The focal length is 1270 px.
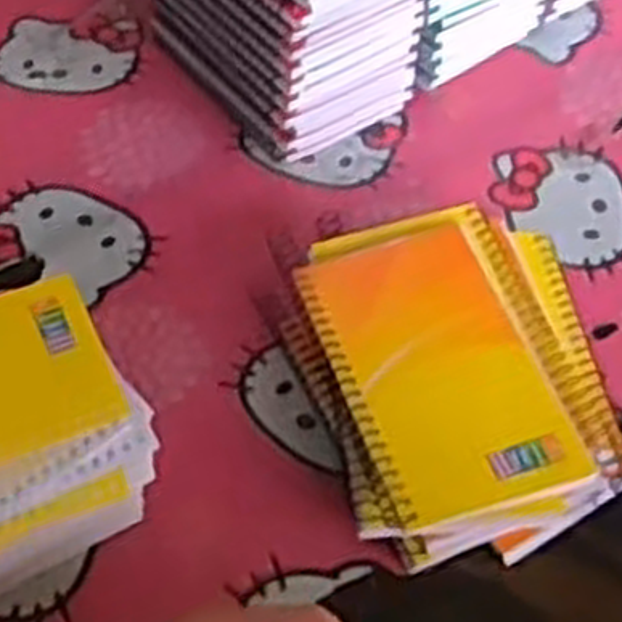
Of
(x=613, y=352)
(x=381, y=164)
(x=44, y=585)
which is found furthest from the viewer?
(x=381, y=164)

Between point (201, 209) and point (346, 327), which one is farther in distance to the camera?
point (201, 209)

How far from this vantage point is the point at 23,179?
0.657m

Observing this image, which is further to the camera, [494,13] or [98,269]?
[494,13]

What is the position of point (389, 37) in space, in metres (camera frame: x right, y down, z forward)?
(0.041, -0.143, 0.658)

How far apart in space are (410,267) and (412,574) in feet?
0.428

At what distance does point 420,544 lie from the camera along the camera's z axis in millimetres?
530

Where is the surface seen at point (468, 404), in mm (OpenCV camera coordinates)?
(63, 37, 527)

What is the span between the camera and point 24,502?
47.7cm

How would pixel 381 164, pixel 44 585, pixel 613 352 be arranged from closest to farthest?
1. pixel 44 585
2. pixel 613 352
3. pixel 381 164

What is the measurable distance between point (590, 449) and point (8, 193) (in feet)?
1.036

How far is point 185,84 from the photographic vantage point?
713 mm

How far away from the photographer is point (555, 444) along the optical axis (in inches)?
20.45

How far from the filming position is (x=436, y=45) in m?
0.696

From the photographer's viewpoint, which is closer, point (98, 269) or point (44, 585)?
point (44, 585)

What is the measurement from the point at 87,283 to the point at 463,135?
0.734ft

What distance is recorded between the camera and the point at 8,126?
26.79 inches

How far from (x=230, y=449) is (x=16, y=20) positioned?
12.72 inches

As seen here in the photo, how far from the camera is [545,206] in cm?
67.1

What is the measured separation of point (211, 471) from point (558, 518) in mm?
145

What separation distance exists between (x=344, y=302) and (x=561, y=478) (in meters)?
0.114

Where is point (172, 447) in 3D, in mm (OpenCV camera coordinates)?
(-61, 59, 562)

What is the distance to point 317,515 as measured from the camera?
0.544m
